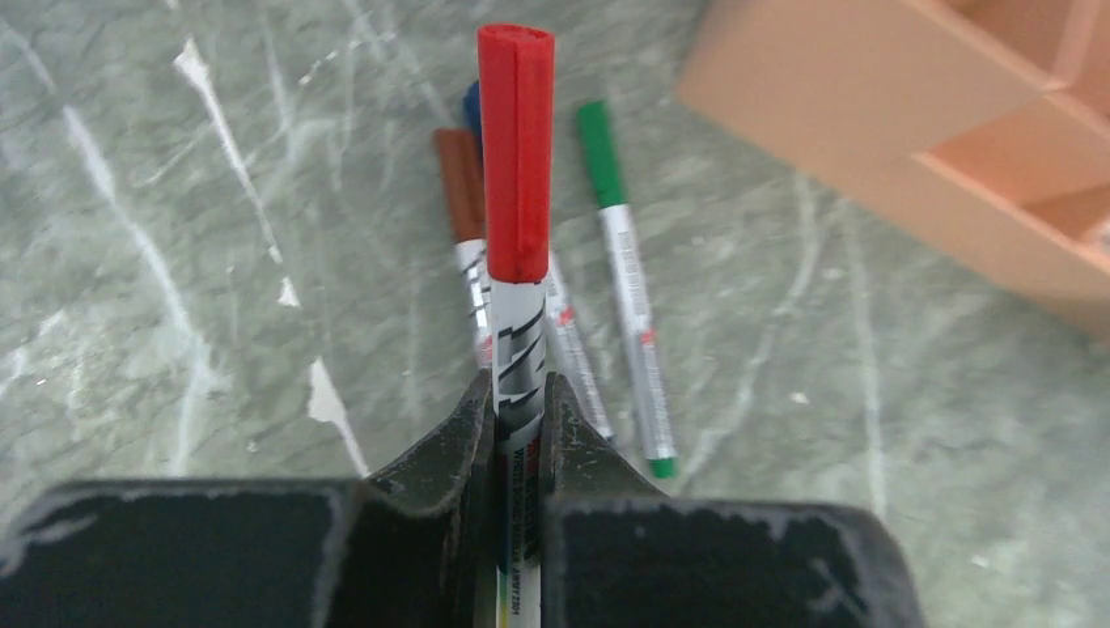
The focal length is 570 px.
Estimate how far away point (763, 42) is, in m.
0.181
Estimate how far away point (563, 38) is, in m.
0.219
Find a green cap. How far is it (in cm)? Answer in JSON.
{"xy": [594, 136], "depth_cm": 20.7}
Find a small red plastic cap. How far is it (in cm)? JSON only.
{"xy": [515, 46], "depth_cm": 8.3}
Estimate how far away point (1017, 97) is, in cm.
16.0
